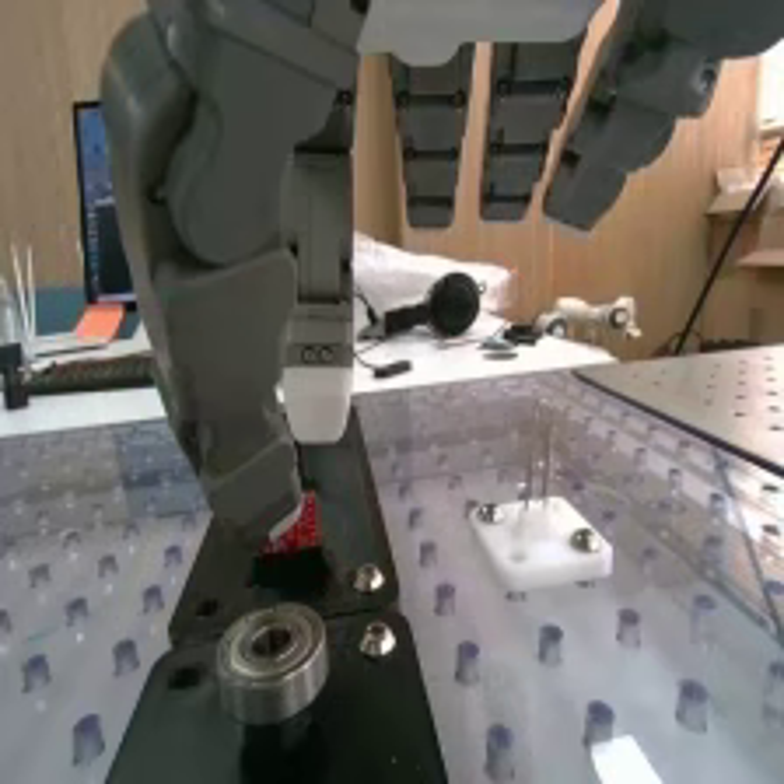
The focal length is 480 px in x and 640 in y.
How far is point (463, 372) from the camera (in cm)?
71.6
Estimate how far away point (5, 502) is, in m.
0.243
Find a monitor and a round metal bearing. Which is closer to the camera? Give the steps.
Monitor: pixel (106, 274), depth ~ 95.3 cm
Round metal bearing: pixel (274, 663), depth ~ 9.7 cm
Compare the depths: 9.7 < 95.3
Closer: round metal bearing
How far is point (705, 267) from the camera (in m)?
2.905
